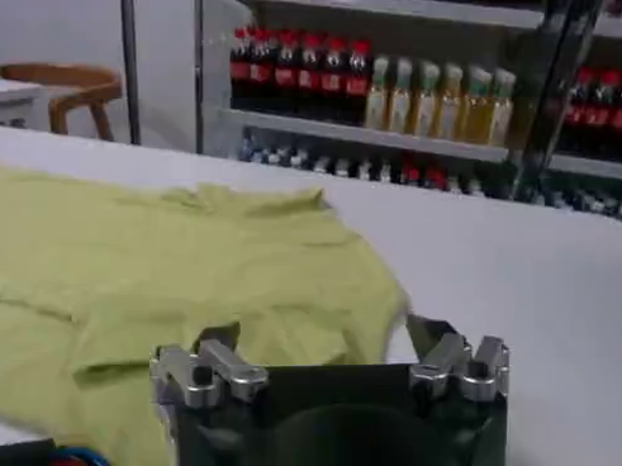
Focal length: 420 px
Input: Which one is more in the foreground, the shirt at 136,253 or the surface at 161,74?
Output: the shirt at 136,253
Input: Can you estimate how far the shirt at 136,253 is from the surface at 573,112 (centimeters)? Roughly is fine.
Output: ~124 centimeters
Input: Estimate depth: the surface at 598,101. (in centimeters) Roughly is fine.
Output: ~115 centimeters
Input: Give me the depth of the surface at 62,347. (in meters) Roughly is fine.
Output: ~0.25 meters
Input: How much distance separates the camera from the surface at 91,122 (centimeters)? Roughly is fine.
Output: ~208 centimeters
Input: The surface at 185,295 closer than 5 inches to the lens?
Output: no
